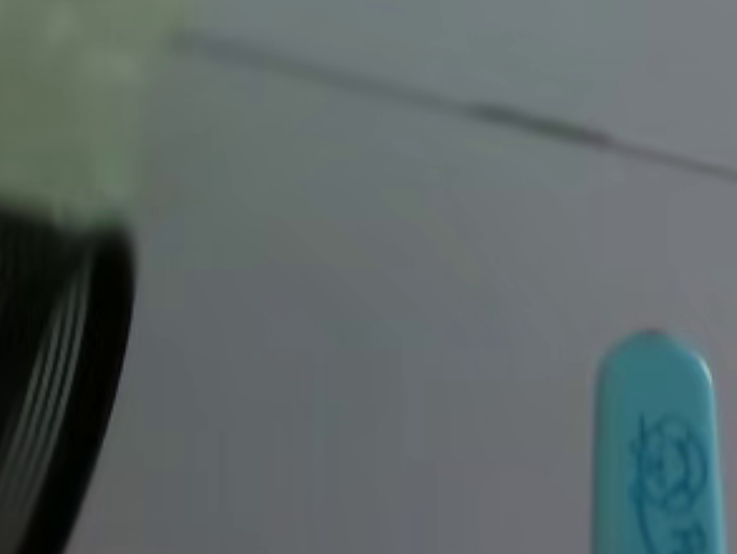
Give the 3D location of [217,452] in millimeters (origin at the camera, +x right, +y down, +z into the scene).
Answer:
(-44, 50, 442)

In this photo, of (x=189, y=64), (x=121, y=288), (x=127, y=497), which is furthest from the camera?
(x=189, y=64)

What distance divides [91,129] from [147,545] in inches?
5.04

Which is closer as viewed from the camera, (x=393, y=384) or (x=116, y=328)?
(x=116, y=328)

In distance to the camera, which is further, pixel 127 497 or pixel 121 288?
pixel 127 497

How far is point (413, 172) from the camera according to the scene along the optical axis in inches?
20.19

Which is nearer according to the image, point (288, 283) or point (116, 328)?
point (116, 328)

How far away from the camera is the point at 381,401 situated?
459 millimetres

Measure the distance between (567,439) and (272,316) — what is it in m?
0.095

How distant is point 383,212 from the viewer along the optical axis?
50.0 centimetres

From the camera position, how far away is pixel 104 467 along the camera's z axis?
434mm

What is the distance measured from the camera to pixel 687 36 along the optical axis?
0.575m

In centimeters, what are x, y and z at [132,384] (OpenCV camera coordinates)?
(-7.0, 3.2, 45.0)

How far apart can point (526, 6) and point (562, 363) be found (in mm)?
162

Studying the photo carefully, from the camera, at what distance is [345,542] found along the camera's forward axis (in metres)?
0.432

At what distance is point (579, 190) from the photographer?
0.518 m

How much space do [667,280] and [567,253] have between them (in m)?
0.033

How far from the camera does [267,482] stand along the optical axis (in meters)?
0.439

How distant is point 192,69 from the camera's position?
52.7 centimetres

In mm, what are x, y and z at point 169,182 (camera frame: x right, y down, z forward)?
(-65, -31, 494)

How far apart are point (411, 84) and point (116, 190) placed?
0.119 metres

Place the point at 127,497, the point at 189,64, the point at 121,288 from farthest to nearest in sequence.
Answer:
the point at 189,64 → the point at 127,497 → the point at 121,288

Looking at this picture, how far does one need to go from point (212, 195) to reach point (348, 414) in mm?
89
